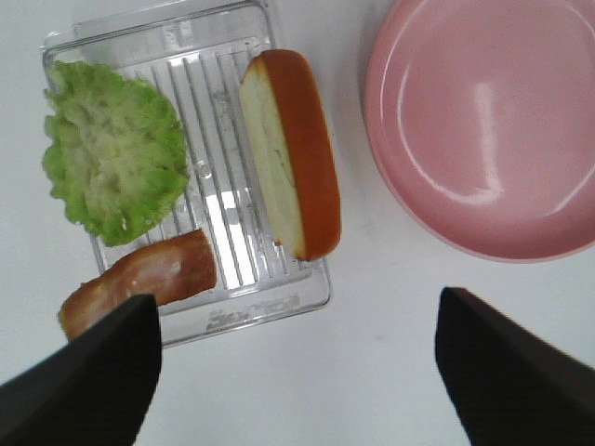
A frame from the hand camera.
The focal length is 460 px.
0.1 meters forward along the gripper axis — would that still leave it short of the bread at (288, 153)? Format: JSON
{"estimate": false}
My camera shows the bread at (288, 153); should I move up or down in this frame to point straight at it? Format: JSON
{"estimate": "up"}
